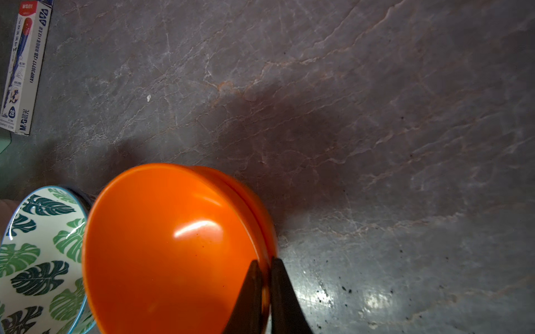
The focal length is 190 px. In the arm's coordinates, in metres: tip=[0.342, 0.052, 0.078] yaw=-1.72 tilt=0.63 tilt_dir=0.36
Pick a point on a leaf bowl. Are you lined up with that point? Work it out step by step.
Leaf bowl: pixel (43, 299)
Spot straight below the gripper: (265, 270)
Error right in the picture ~ -0.221 m
Error up in the picture ~ -0.065 m
Picture right, in the arm's axes = (cos(yaw), sin(yaw)) = (cos(-1.72), sin(-1.72)) = (-0.149, -0.989)
Picture up, in the arm's axes = (-sin(yaw), cos(yaw)) = (0.989, -0.149)
Move = error right * picture right + error up * picture up = -0.221 * (-0.149, -0.989) + (-0.065) * (0.989, -0.149) = (-0.031, 0.228) m
Target = tip + move = (0.342, 0.052) + (-0.031, 0.228) = (0.311, 0.280) m
Length of the move = sqrt((-0.031)**2 + 0.228**2) = 0.230 m
Lined up (within 0.02 m)? 0.230 >= 0.02, so no
